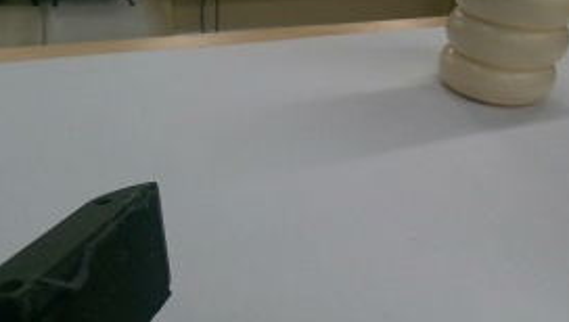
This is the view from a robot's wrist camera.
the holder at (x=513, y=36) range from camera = 341 millimeters
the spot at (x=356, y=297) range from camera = 200 millimeters
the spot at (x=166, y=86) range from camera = 387 millimeters
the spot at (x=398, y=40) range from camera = 517 millimeters
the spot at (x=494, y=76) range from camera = 360 millimeters
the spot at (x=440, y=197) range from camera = 265 millimeters
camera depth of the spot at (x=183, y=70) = 416 millimeters
